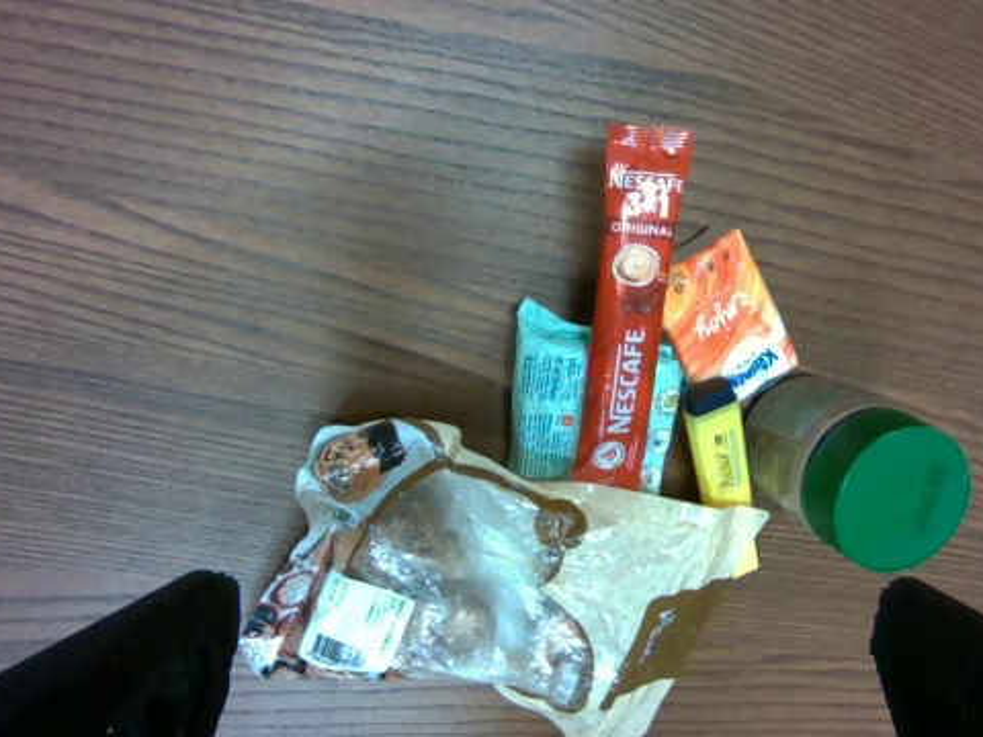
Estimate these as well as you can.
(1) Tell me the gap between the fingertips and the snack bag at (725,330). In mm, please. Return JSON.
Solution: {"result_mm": 225}
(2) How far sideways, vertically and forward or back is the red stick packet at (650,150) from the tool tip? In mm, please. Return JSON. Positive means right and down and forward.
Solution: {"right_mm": 33, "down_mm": -41, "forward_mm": 191}
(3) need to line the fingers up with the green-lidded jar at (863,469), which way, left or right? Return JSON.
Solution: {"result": "right"}
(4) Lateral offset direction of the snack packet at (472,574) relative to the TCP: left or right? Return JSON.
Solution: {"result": "left"}
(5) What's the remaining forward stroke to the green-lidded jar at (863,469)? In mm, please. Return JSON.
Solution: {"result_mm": 151}
